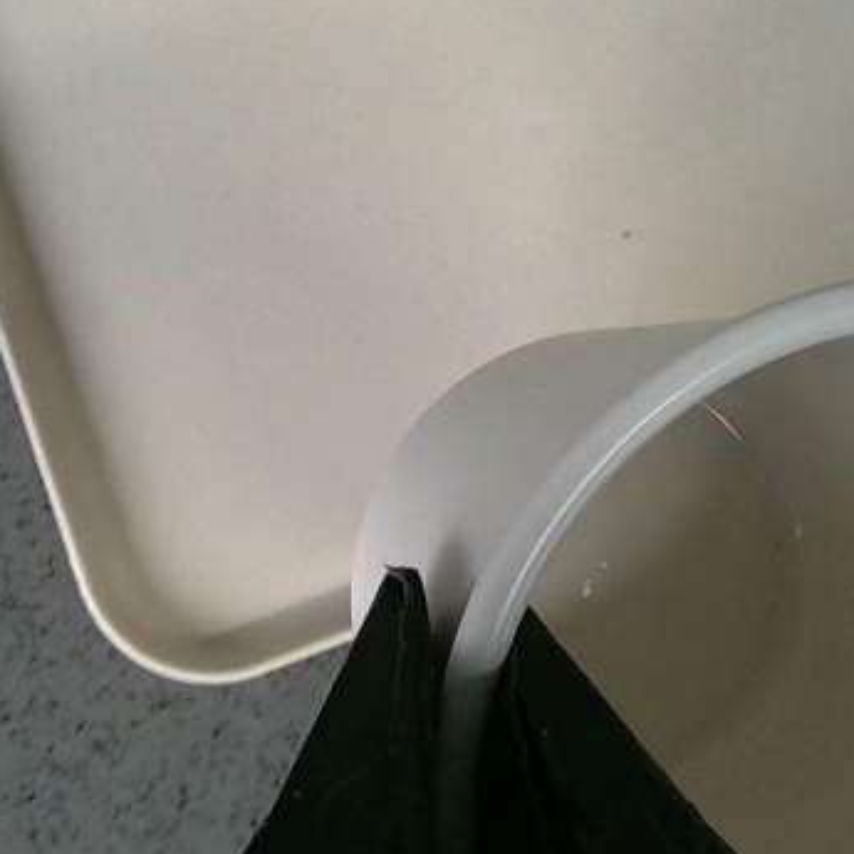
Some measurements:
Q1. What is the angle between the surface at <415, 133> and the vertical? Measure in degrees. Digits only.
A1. 89

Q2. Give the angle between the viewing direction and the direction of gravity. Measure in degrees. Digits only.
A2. 10

